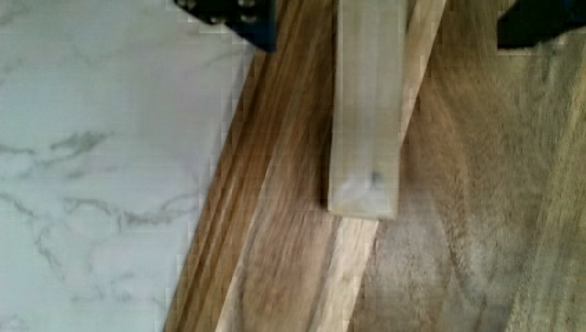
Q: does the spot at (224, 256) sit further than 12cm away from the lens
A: yes
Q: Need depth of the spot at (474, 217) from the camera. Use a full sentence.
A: The camera sees the spot at (474, 217) at a depth of 21.5cm.
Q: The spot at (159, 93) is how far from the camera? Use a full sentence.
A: Looking through the camera, the spot at (159, 93) is about 25.4cm away.
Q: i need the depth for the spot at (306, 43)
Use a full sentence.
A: From the viewpoint of this photo, the spot at (306, 43) is 23.1cm away.
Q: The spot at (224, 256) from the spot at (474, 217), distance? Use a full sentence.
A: The estimated distance from the spot at (474, 217) to the spot at (224, 256) is 13.0cm.
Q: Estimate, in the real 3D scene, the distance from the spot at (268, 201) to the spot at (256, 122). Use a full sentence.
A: The direct distance between the spot at (268, 201) and the spot at (256, 122) works out to 4.3cm.
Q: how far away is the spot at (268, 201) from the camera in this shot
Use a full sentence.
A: The spot at (268, 201) has a depth from the camera of 22.6cm.
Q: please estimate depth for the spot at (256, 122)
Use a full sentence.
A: Looking through the camera, the spot at (256, 122) is about 23.0cm away.
